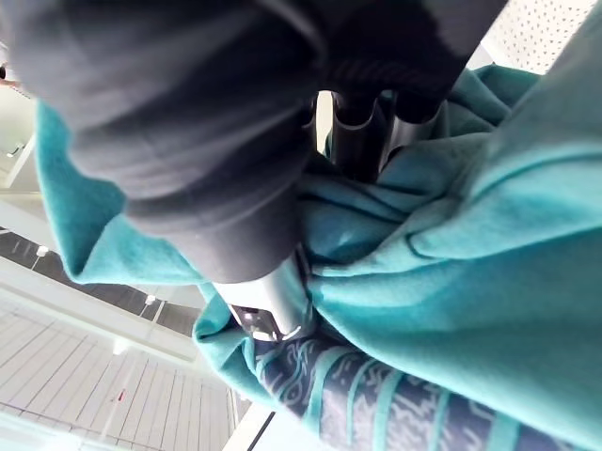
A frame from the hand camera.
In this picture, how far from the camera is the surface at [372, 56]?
About 6.2 cm
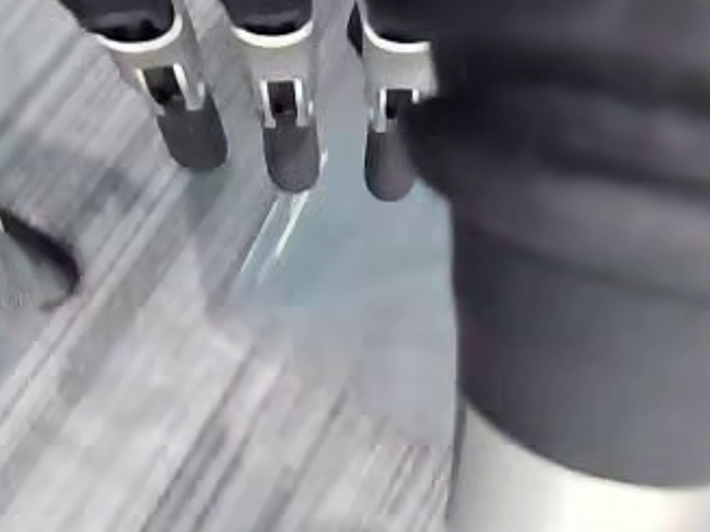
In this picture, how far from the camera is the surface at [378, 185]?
About 18.3 cm
